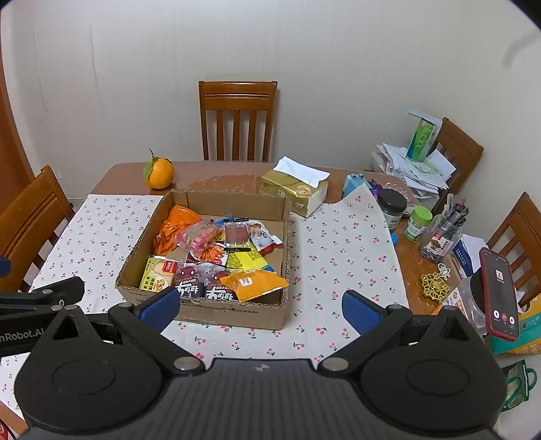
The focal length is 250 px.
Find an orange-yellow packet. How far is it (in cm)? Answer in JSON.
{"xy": [251, 283], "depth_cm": 33.1}
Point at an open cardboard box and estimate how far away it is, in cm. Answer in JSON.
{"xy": [236, 313], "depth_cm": 33.2}
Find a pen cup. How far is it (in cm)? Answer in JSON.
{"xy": [443, 230], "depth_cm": 42.6}
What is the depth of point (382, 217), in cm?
49.5
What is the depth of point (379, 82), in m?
1.030
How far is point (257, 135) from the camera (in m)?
1.252
